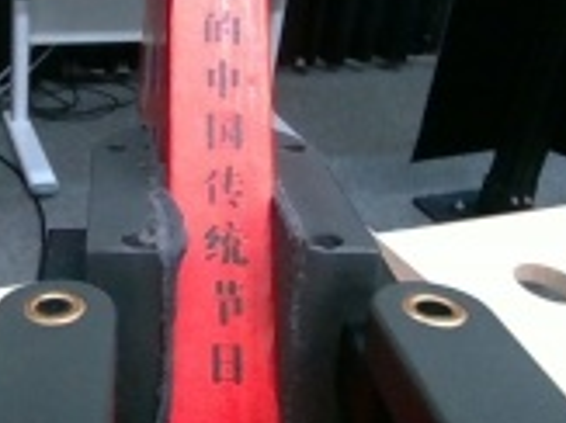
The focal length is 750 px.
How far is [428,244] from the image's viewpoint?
0.628 m

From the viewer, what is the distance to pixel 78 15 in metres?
1.957

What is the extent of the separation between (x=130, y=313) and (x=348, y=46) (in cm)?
280.4

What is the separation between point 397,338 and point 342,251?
0.47 inches

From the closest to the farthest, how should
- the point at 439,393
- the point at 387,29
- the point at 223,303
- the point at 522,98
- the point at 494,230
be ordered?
the point at 439,393, the point at 223,303, the point at 494,230, the point at 522,98, the point at 387,29

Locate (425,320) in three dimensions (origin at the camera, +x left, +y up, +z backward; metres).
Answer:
(-0.013, -0.010, -0.076)

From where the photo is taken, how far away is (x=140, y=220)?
0.084 metres

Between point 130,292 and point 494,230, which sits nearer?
point 130,292

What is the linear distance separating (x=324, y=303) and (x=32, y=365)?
0.033 meters

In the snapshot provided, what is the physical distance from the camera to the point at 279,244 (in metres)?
0.087

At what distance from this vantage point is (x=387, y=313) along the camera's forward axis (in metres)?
0.076

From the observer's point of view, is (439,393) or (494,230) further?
(494,230)

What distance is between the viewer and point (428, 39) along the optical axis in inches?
117.05

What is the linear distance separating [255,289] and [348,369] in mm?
13

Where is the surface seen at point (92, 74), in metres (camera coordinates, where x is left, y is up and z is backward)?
(0.638, 0.459, -2.441)

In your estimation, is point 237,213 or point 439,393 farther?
point 237,213

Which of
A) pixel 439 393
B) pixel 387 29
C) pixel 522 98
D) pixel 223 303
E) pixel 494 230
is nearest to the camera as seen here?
pixel 439 393

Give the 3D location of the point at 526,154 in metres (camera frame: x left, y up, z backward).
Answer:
(-0.525, 0.133, -1.801)

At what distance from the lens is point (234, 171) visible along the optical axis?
3.54 inches

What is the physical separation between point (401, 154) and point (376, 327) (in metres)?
2.253

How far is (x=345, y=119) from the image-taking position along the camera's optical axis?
2.464 m

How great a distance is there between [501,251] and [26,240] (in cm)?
121.6

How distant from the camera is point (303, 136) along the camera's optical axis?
2.320m
